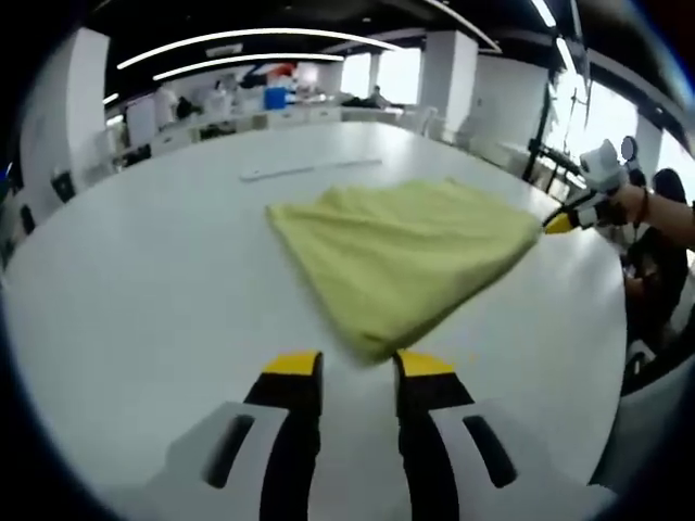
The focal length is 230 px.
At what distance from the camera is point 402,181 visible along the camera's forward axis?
372 millimetres

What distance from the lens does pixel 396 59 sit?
405.4 centimetres

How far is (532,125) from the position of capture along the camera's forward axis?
2.793 metres

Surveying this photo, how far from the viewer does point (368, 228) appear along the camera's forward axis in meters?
0.236

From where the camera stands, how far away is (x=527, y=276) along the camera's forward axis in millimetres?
205

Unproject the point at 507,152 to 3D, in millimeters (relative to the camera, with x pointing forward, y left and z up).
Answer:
(1636, -1389, 947)

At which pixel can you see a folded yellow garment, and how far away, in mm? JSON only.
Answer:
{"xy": [407, 255], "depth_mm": 203}

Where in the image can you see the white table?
(141,293)

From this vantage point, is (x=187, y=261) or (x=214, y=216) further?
(x=214, y=216)

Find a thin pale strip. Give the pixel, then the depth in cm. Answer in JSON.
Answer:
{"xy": [311, 168], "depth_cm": 39.2}

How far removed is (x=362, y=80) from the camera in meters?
4.815

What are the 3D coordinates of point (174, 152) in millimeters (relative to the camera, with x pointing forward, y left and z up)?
(572, 654, 370)

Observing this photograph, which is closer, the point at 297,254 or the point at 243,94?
the point at 297,254

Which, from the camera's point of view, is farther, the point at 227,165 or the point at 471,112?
the point at 471,112

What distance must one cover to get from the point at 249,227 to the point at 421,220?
7.78 inches

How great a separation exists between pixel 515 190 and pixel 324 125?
76.4 cm

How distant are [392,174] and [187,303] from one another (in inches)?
14.68

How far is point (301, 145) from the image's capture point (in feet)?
1.752

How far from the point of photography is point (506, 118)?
124.92 inches

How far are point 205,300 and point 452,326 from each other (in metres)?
0.191
